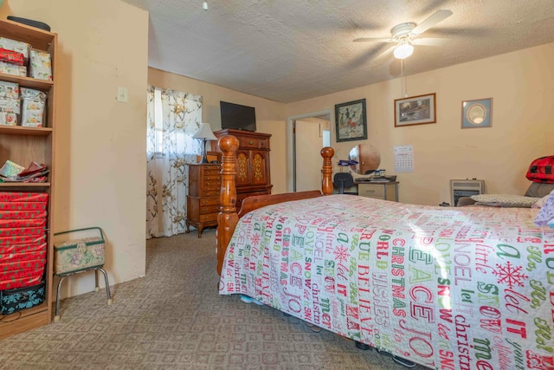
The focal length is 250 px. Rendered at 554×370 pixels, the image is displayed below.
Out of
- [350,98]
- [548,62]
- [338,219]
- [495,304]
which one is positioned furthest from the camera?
[350,98]

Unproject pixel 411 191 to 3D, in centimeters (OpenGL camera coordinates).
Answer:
(211, -11, -387)

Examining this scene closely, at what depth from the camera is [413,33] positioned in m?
2.42

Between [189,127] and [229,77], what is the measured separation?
1.02 meters

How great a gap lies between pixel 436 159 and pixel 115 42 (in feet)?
13.5

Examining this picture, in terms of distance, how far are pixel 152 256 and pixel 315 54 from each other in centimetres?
309

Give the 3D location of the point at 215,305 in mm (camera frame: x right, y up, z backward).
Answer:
(-440, -856, -1754)

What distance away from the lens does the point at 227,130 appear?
3805mm

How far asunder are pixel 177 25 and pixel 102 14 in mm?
661

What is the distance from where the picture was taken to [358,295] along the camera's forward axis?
1.17m

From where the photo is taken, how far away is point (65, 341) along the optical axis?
137cm

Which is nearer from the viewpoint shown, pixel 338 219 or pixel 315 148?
pixel 338 219

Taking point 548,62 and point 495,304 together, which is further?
point 548,62

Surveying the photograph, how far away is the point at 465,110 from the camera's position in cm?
338

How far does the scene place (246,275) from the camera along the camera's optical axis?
166cm

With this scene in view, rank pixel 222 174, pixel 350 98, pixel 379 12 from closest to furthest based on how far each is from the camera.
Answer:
pixel 222 174 → pixel 379 12 → pixel 350 98

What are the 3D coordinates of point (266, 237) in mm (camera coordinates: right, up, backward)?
(-68, -331, -1546)

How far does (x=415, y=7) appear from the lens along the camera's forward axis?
219cm

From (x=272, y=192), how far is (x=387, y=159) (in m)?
2.31

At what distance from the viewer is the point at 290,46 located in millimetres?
2877

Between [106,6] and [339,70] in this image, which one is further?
[339,70]

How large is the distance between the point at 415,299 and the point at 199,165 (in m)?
3.13

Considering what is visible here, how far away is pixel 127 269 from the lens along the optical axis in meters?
2.14
